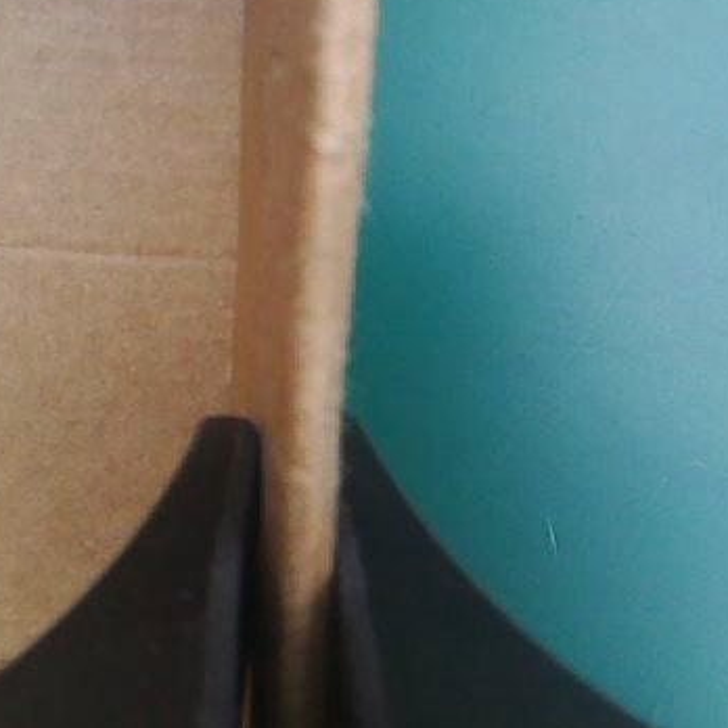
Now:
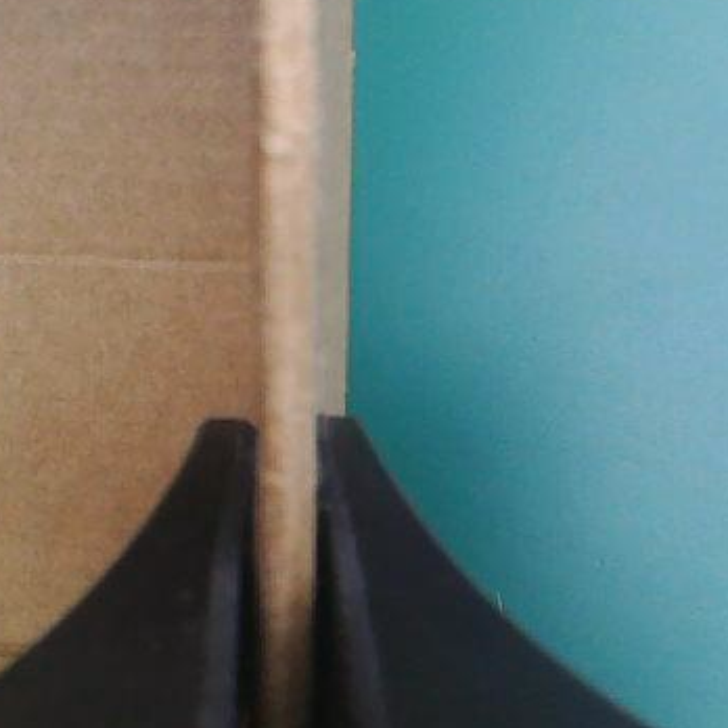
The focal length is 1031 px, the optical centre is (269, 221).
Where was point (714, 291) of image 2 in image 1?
out of view
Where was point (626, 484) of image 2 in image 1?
[689, 384]
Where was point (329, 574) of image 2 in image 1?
on the gripper
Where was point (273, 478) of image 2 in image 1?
moved
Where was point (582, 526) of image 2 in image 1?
[637, 435]
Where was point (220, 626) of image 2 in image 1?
on the gripper
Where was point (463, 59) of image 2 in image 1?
out of view
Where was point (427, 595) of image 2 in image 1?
on the gripper
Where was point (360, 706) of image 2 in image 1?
on the gripper
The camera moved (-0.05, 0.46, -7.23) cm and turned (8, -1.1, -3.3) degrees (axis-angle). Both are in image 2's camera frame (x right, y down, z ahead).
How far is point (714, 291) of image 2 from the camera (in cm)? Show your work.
Same point in image 1: out of view, so can't triangulate
Depth ≈ 37.4 cm
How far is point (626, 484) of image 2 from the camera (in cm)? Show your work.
Same point in image 1: (689, 384)
Lens distortion: small
Without the rotation = (689, 384) rotated by (-8, 1.1, 3.3) degrees = (713, 564)
Shift in x = 713 − 626 = 87 px
Pixels from centre = 713 − 269 = 444 px
Depth = (focal length × move right − pixels from centre × move ahead) / shift = (1031 × (-0.05) − 444 × (-7.23)) / 87 = (-51.55 − (-3210.12)) / 87 = 3158.57 / 87 = 36.3 cm
